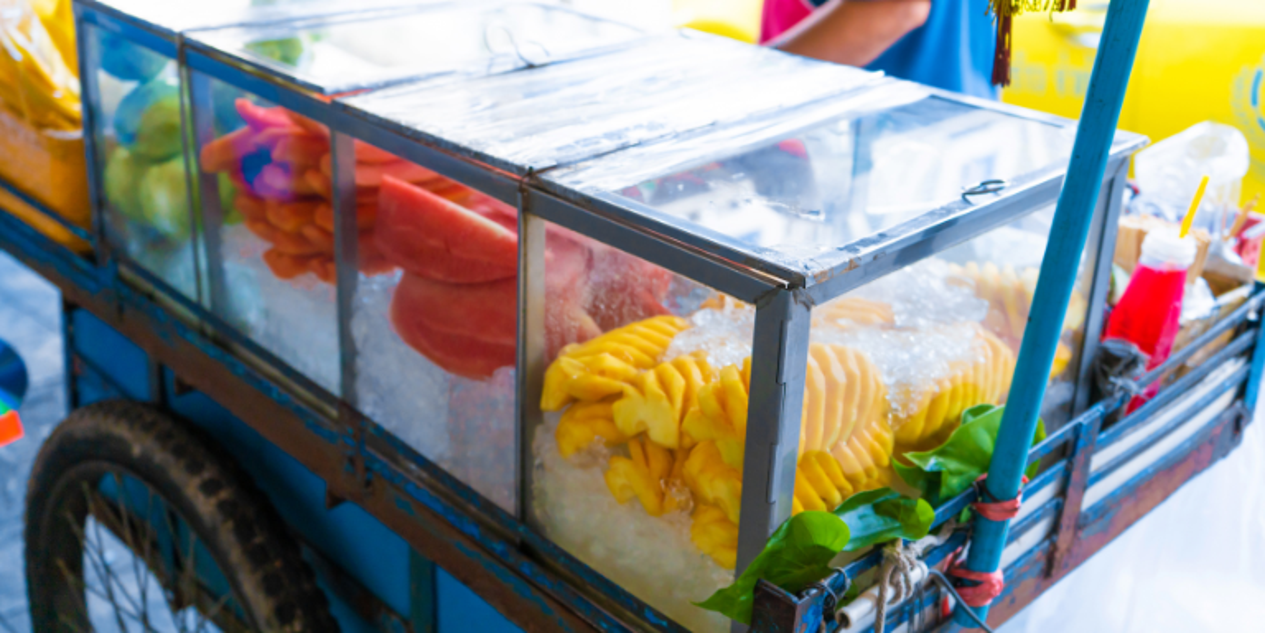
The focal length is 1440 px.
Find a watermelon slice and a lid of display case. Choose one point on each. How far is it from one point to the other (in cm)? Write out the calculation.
Watermelon slice: pixel (442, 236), depth ≈ 133.8 cm
Lid of display case: pixel (835, 178), depth ≈ 126.6 cm
Difference across the image ≈ 35.8 cm
Depth difference = 133.8 - 126.6 = 7.2 cm
Total distance = √(difference across the image² + depth difference²) = √(35.8² + 7.2²) = 36.5 cm
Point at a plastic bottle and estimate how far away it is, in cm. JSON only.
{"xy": [1153, 302], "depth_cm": 141.9}
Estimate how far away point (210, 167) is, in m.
1.578
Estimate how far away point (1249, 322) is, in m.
1.560
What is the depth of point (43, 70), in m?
1.885
